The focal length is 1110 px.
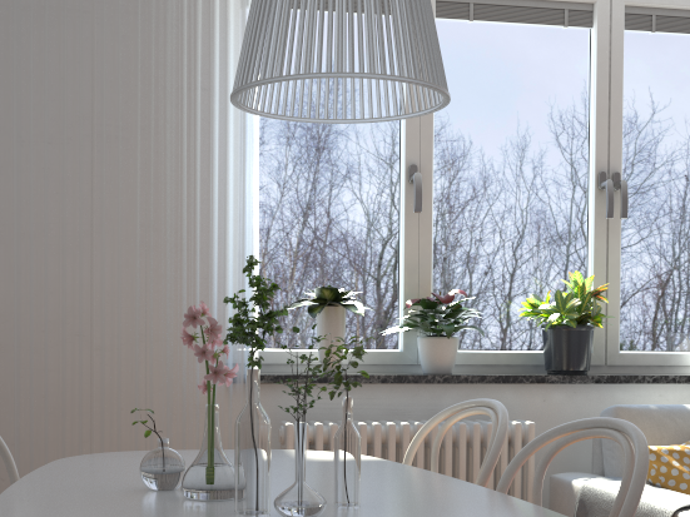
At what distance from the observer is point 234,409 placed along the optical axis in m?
3.70

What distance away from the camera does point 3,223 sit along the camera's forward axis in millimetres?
3575

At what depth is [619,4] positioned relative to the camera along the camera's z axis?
4.44 m

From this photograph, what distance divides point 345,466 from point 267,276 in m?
2.29

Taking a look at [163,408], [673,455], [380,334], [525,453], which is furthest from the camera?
[380,334]

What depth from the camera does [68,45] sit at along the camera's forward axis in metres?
3.66

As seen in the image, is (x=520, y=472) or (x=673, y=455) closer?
(x=673, y=455)

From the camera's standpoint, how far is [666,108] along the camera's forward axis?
177 inches

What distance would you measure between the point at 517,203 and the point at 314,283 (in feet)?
2.80

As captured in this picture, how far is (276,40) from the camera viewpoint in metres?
1.41

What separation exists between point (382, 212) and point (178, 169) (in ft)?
2.83

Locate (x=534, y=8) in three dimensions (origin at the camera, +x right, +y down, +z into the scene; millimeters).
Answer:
(719, -950, 4392)

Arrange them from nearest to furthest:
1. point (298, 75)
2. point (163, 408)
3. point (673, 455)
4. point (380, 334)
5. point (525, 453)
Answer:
point (298, 75)
point (525, 453)
point (673, 455)
point (163, 408)
point (380, 334)

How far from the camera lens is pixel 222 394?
3.70 meters

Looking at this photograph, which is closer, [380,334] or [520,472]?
[520,472]

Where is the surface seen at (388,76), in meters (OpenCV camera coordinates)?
(0.05, -0.22, 1.38)

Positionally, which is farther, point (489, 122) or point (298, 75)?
point (489, 122)

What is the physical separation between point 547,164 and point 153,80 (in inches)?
62.0

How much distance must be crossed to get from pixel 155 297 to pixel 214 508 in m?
1.93

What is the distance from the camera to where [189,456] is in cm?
262

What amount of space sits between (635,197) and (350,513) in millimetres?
2975

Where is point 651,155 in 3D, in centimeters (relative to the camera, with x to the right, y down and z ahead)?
(120, -40, 447)

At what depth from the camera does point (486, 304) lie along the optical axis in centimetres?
428
